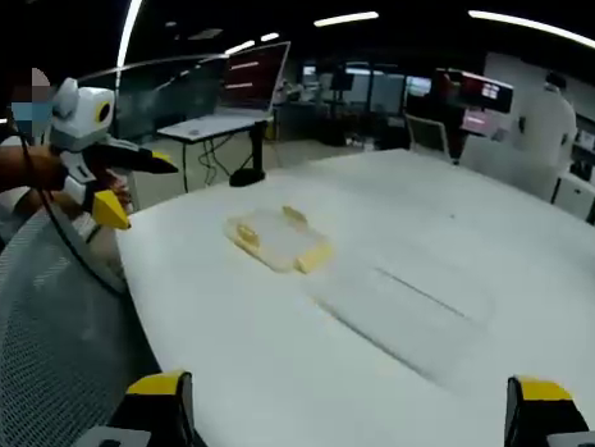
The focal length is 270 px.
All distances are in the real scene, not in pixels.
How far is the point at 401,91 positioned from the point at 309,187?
4485 millimetres

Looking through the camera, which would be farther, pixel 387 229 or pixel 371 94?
pixel 371 94

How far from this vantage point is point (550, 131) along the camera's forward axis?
1459mm

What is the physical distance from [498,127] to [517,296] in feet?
11.474

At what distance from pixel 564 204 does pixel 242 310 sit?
2.789 metres

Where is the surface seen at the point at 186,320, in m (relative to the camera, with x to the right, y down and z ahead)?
(-0.132, 0.106, 0.279)

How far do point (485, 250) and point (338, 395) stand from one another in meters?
0.378

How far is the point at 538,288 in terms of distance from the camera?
0.966 ft

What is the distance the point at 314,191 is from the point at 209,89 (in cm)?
507.3

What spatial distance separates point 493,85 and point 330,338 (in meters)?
3.580

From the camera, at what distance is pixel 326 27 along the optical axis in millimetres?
4292

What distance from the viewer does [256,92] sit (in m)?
0.767

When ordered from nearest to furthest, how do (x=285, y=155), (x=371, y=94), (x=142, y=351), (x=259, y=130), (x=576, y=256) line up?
(x=142, y=351), (x=576, y=256), (x=259, y=130), (x=285, y=155), (x=371, y=94)

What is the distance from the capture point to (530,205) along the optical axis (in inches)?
25.60

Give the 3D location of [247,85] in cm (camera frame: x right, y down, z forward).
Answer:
(-17.9, -45.4, 80.1)

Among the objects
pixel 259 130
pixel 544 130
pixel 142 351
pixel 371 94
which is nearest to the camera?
pixel 142 351

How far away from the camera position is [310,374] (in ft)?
0.715

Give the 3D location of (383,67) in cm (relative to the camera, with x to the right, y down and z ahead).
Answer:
(139.4, -289.5, 416.0)

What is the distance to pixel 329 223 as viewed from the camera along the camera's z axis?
0.480m

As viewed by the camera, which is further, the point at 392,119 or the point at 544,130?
the point at 392,119

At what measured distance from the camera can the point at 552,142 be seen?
1482 mm

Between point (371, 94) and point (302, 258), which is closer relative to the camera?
point (302, 258)

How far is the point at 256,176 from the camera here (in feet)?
2.261
